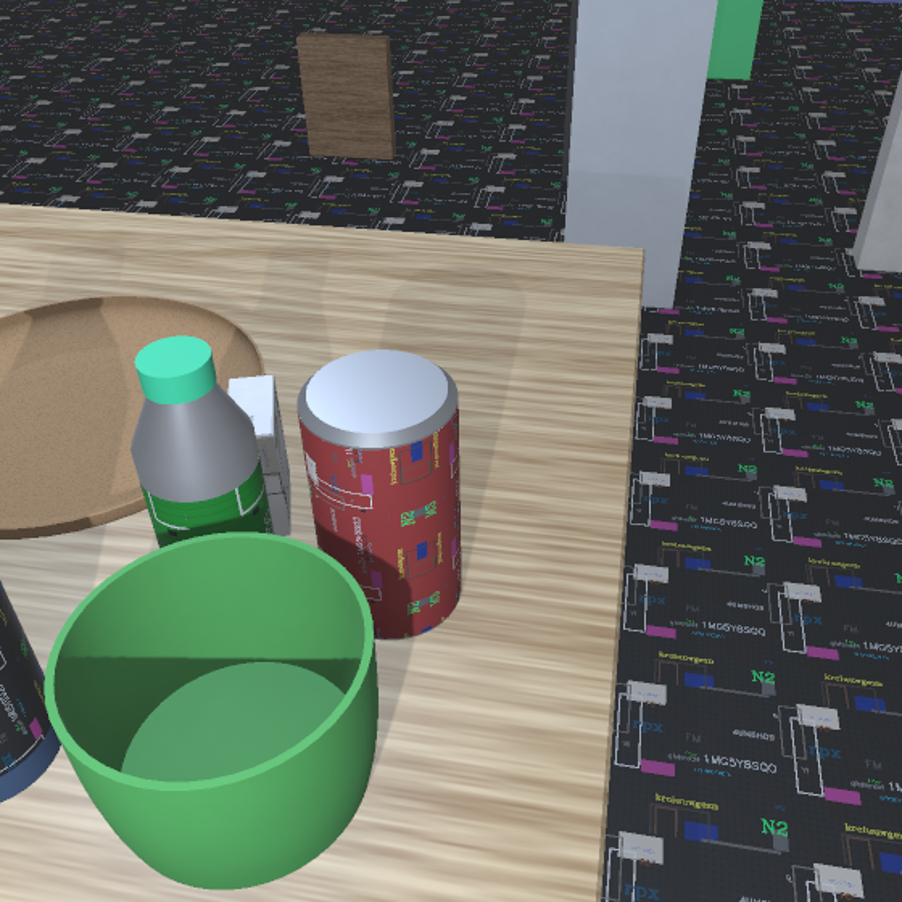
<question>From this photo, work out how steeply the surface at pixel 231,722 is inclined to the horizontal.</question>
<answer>around 0°</answer>
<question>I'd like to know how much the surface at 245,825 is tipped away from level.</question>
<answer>around 88°</answer>
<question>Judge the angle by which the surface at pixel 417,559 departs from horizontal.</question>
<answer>around 90°</answer>
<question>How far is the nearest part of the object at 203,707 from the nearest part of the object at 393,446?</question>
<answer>around 0.019 m</answer>
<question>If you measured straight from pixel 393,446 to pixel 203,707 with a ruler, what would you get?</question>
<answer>around 0.147 m</answer>
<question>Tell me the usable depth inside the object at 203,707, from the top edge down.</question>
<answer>around 0.073 m</answer>
